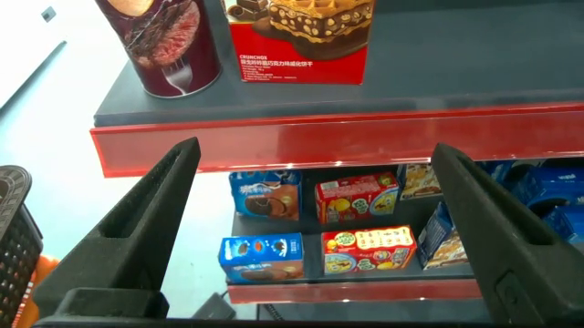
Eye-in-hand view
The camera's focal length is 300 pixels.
farther from lens, pixel (86, 166) or the black basket at (14, 227): pixel (86, 166)
